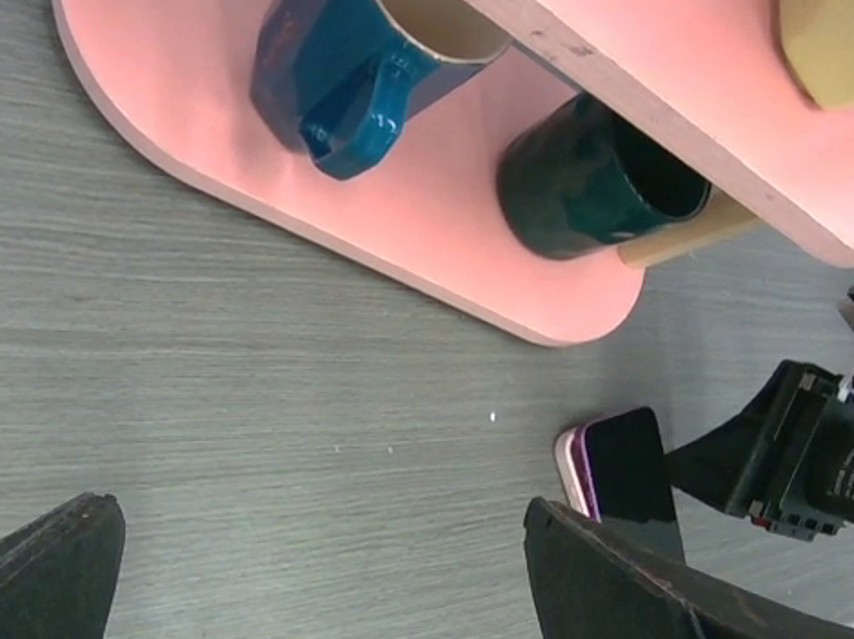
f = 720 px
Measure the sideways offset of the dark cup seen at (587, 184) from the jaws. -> right: 14 cm
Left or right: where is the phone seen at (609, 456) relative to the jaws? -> right
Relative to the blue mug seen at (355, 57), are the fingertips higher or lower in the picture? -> lower
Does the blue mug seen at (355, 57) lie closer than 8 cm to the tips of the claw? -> no
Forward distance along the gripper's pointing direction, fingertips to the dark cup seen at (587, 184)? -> 25 cm
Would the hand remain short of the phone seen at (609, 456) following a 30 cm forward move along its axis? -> no
